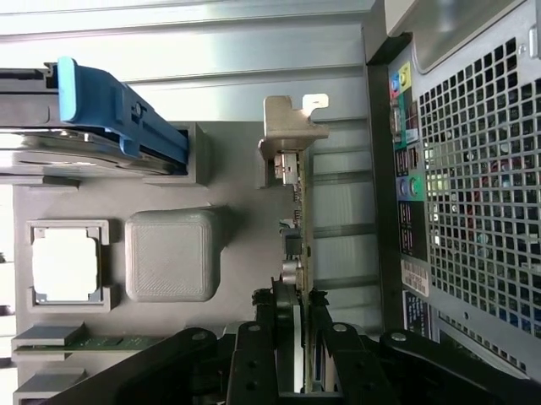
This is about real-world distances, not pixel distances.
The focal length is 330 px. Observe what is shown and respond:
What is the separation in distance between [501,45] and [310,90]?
13.7 cm

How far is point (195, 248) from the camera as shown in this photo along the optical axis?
0.104 metres

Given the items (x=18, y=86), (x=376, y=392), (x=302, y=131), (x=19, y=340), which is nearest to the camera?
(x=376, y=392)

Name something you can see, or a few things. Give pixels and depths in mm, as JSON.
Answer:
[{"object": "square processor", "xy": [66, 263], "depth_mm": 226}, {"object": "raised grey block", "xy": [174, 253], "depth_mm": 104}, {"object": "narrow green memory stick", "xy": [93, 342], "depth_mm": 229}, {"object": "blue rail", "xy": [119, 110], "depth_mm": 97}, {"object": "grey parts tray", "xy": [244, 253], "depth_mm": 245}]

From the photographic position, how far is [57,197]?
0.240 metres

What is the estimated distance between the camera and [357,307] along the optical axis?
253 mm

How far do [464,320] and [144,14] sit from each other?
0.942ft

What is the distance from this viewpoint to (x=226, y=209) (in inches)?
9.59

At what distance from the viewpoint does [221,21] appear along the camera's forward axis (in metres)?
0.246

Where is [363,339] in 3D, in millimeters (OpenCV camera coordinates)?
(30, 42, 105)

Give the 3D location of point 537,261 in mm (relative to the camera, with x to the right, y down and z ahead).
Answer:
(96, 20, 118)

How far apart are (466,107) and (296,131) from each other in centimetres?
8.5

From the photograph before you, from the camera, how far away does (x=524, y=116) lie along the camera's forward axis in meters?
0.118

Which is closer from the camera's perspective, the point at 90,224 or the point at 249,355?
the point at 249,355

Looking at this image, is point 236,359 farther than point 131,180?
No

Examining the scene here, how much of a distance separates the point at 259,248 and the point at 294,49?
0.150 metres

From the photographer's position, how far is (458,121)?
0.161 meters

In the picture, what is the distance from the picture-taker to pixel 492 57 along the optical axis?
0.132 meters
